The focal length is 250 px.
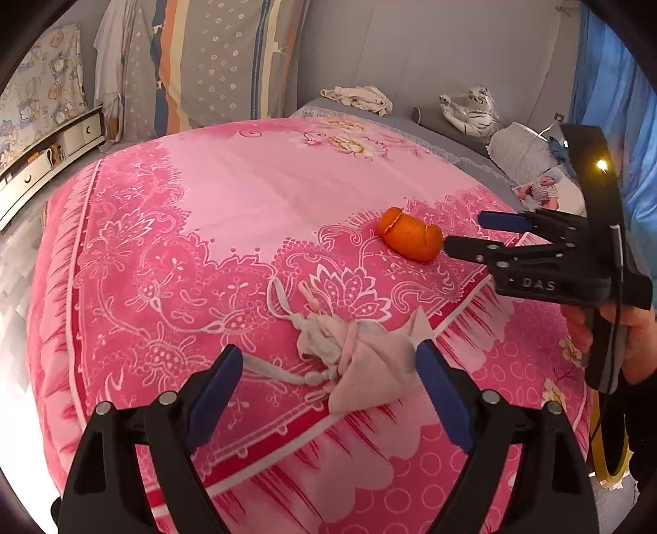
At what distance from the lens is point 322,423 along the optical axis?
0.11 m

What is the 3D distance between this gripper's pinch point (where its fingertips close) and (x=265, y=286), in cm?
6.4

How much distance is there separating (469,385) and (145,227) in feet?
0.82

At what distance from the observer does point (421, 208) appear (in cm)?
29.2

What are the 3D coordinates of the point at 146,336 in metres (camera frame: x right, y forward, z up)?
(-0.110, 0.119, -0.034)

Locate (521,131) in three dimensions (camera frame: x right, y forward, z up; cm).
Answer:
(159.9, 137.4, 123.2)

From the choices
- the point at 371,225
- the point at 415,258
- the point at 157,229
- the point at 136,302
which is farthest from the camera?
the point at 371,225

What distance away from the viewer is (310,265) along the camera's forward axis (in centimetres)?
19.1

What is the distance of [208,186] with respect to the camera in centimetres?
23.3

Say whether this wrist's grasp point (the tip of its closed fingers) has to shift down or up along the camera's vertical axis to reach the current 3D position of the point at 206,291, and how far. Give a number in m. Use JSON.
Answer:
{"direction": "up", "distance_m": 0.026}

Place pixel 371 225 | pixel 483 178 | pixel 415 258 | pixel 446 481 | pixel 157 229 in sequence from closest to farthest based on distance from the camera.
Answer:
1. pixel 446 481
2. pixel 157 229
3. pixel 415 258
4. pixel 371 225
5. pixel 483 178

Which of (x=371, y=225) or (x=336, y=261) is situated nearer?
(x=336, y=261)

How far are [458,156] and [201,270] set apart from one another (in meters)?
1.57

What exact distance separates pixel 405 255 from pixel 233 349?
172 millimetres

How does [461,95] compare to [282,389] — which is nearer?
[282,389]

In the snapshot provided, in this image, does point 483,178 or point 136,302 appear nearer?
point 136,302

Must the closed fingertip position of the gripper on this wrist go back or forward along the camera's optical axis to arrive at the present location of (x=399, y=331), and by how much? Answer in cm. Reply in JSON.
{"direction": "forward", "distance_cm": 3.5}

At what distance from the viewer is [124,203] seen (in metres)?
0.19

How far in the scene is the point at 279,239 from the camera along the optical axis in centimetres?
20.2

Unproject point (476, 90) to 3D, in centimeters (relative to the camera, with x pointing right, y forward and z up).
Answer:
(116.4, 133.0, 149.6)

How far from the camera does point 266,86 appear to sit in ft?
4.46

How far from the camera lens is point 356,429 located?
0.12 metres

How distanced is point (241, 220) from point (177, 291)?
0.09 metres

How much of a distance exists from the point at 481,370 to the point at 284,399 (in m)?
0.14

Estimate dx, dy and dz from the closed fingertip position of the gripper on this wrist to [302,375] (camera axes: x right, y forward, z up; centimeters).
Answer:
(-1.4, 0.0, -1.8)

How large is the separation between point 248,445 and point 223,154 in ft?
1.09

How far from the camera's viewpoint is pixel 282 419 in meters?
0.11
